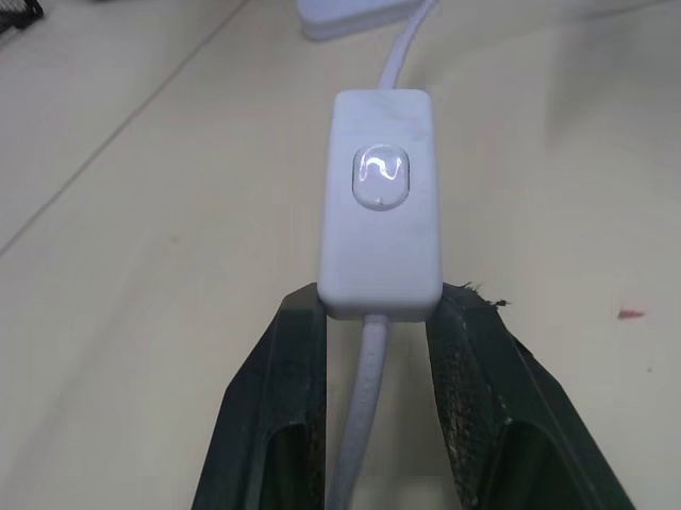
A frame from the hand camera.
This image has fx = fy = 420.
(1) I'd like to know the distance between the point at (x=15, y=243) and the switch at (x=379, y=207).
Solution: About 0.172 m
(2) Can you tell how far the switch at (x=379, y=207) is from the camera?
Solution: About 0.085 m
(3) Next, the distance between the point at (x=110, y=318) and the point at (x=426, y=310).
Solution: About 0.116 m
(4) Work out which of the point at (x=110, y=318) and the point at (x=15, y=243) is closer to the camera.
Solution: The point at (x=110, y=318)
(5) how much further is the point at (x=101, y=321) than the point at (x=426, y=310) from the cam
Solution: About 0.064 m
